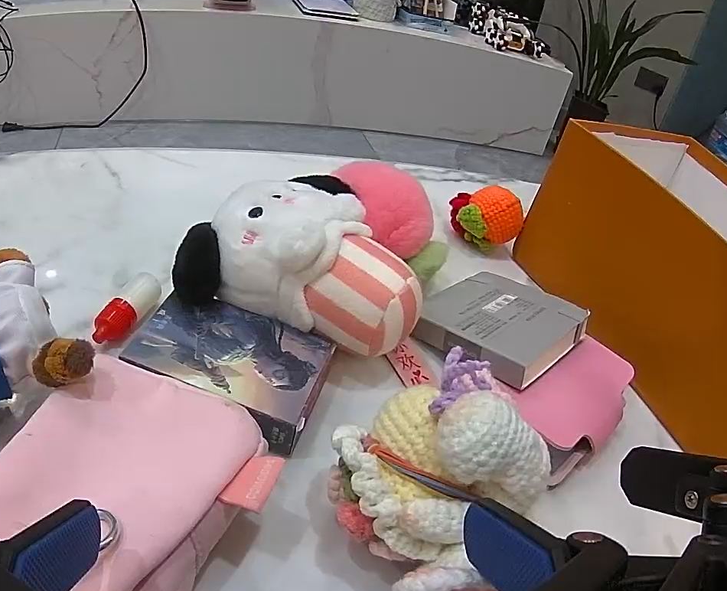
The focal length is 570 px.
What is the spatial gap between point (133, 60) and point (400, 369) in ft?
4.05

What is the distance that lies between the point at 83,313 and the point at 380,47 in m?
1.28

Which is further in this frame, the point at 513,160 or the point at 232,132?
the point at 513,160

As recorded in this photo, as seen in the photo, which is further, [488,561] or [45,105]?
[45,105]

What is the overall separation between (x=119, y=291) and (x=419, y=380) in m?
0.17

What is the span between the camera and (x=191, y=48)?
1.24m

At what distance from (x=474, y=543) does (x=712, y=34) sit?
2.48m

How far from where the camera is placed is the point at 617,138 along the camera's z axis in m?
0.40

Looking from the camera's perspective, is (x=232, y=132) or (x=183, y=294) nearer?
(x=183, y=294)

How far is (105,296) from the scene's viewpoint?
300mm

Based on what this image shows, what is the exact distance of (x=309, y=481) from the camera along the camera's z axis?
0.801 ft

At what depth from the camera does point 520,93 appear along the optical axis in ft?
5.12

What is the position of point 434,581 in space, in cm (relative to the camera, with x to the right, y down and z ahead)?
(2.6, 9.3, 17.2)

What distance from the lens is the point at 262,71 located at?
4.385ft

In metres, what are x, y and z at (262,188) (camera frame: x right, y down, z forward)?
(-0.049, -0.054, 0.281)

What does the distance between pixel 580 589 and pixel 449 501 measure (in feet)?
0.37

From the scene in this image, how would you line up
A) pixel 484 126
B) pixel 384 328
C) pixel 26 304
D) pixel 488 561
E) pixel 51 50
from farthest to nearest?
pixel 484 126
pixel 51 50
pixel 384 328
pixel 26 304
pixel 488 561

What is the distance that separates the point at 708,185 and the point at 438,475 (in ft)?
1.42

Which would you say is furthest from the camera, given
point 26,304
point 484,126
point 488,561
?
point 484,126

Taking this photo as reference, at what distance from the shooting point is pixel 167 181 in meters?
0.40

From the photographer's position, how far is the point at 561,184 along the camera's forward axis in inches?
14.31

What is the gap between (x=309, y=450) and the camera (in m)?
0.26

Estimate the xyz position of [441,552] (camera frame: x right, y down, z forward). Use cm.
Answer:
(2.9, 8.8, 18.5)
